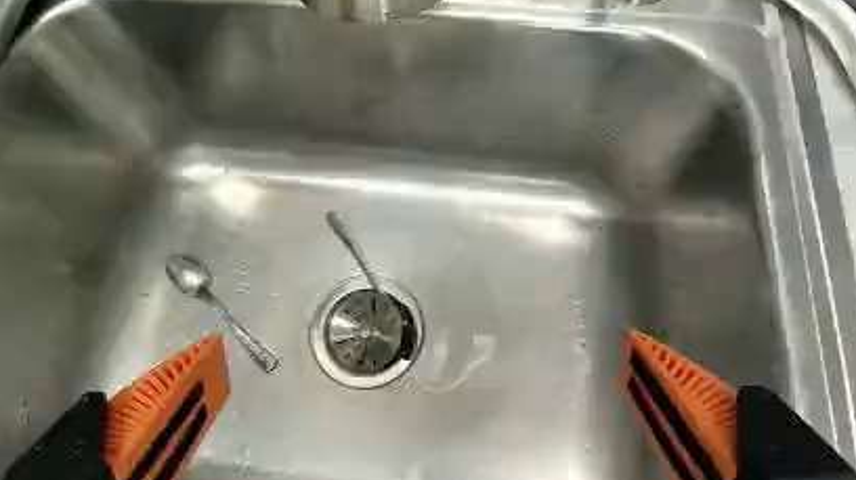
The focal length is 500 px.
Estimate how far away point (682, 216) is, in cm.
40.8
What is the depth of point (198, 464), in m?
0.458
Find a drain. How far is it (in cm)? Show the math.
Location: (366, 334)
Edges: (327, 373), (405, 294)
Size in the image = √((405 − 327)² + (373 − 294)²) = 111 px
True size ≈ 10.9 cm
Distance = focal length × true size ÷ size in the image = 500 × 10.9 ÷ 111 = 49.1 cm
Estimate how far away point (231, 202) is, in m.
0.541
